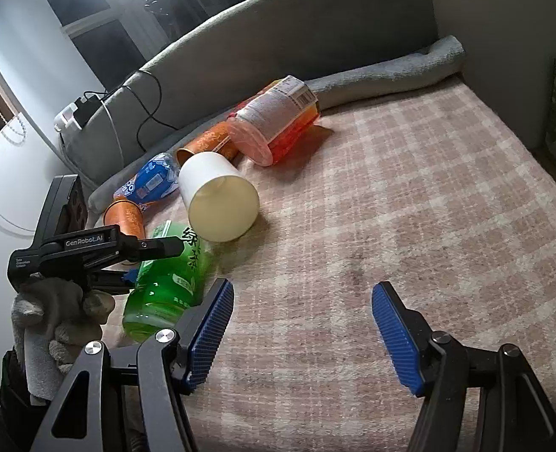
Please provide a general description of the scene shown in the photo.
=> A group of colourful, rounded containers rests on the left side of a surface with a checked pattern. A grey padded back and a rolled edge run along the rear of the surface. Dark gripper parts are visible at the left and along the lower edge of the photo.
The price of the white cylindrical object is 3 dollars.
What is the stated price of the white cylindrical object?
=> 3 dollars
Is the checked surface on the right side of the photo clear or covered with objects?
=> The right side of the checked surface is largely clear of objects.
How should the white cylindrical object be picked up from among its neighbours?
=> It should be gripped gently around its sides and lifted slowly so that the adjacent items are not disturbed.
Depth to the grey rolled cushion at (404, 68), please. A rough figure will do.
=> roughly 27 cm
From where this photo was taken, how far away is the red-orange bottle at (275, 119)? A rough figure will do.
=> roughly 27 cm
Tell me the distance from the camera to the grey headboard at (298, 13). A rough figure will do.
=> roughly 28 cm
